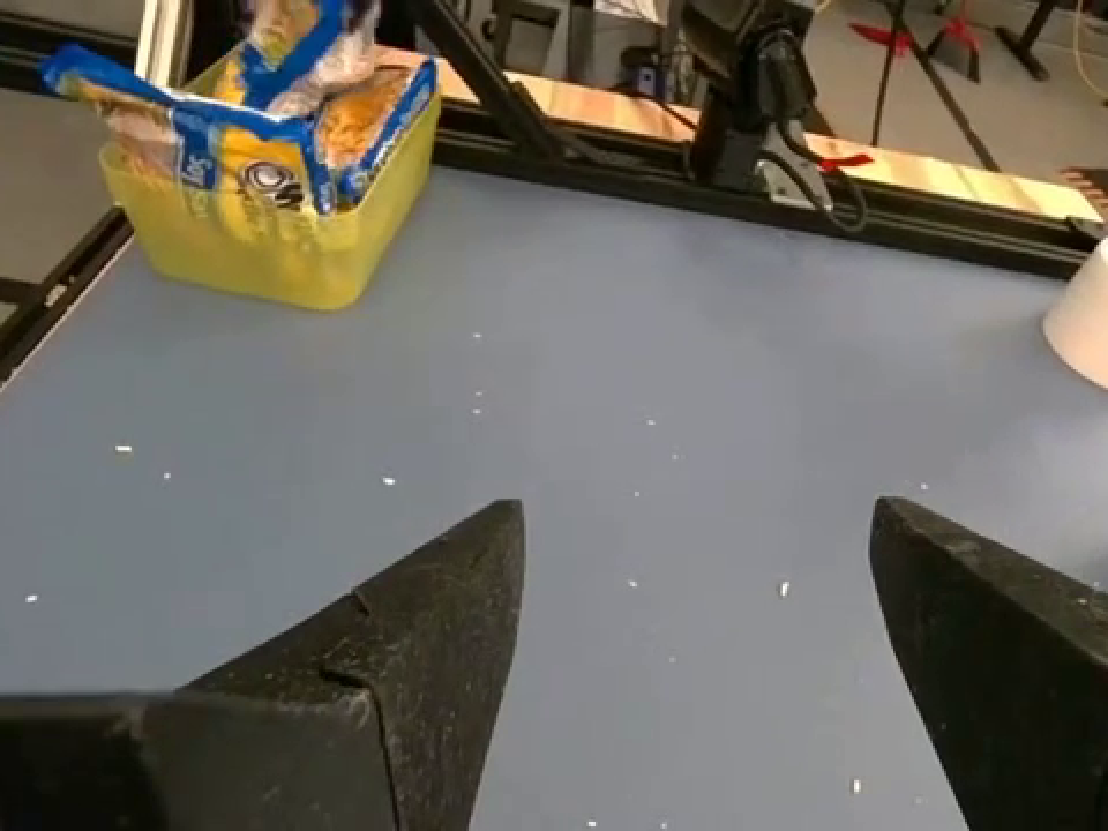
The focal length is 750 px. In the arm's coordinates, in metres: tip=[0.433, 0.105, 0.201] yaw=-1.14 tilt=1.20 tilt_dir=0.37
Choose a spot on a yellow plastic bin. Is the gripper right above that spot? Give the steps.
Yellow plastic bin: pixel (259, 220)
Going straight down, the gripper lands: below the image
Gap right in the image ≈ -0.177 m
Gap up in the image ≈ 0.252 m
Image right, in the arm's axes = (cos(yaw), sin(yaw)) = (cos(-1.14), sin(-1.14)) = (0.418, -0.909)
Image up, in the arm's axes = (-sin(yaw), cos(yaw)) = (0.909, 0.418)
Move = gap right × image right + gap up × image up = -0.177 × (0.418, -0.909) + 0.252 × (0.909, 0.418) = (0.155, 0.266) m
Goal = tip + move = (0.433, 0.105) + (0.155, 0.266) = (0.588, 0.371) m
Distance to move = √(0.155² + 0.266²) = 0.308 m
Lined up (within 0.02 m)? 0.308 ≥ 0.02, so no
